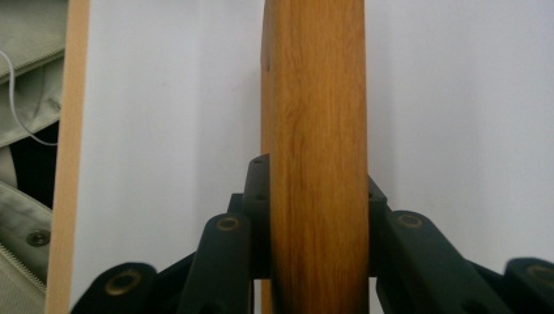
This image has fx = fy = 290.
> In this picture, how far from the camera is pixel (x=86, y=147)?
around 8.0 in
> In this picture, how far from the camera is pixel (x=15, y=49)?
around 10.3 in
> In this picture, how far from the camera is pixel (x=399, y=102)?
around 7.5 in
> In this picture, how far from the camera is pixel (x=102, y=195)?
around 7.8 in
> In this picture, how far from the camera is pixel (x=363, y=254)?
around 2.7 in
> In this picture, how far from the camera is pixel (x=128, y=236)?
around 7.7 in
